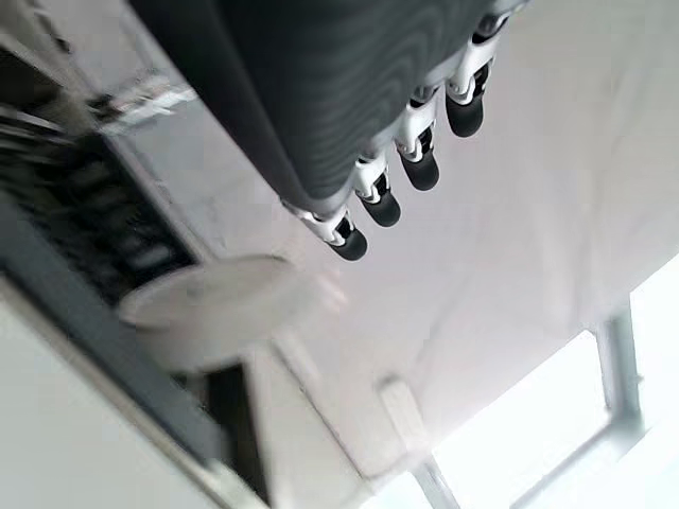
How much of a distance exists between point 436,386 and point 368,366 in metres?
0.198

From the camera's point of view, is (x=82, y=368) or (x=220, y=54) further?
(x=82, y=368)

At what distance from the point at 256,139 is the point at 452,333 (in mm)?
806

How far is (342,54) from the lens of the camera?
0.177 feet

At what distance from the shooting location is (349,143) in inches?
3.21

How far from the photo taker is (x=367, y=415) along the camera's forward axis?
82.7 cm

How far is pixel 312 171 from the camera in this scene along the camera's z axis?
0.084 meters

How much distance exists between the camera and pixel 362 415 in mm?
824

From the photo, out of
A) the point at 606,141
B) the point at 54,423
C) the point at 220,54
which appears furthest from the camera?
the point at 606,141

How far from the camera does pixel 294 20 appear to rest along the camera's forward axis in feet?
0.151

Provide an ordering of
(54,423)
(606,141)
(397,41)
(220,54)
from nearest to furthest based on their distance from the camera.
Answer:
(220,54), (397,41), (54,423), (606,141)

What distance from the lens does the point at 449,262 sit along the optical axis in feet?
2.453

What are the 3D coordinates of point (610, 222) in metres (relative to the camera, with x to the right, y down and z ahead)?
(0.647, -0.126, 0.817)

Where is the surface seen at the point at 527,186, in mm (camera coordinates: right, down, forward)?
(401, -193, 737)

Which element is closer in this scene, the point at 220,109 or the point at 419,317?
the point at 220,109

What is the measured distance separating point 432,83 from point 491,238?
2.302 feet

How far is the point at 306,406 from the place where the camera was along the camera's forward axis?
78.6cm

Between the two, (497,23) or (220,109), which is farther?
(497,23)

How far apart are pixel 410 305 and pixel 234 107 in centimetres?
72.5

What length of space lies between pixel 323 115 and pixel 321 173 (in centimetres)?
2.3

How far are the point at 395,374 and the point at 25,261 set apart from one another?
2.514 feet

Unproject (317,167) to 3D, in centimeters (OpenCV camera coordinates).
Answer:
(-0.7, -2.7, 8.3)

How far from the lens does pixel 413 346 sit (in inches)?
31.27
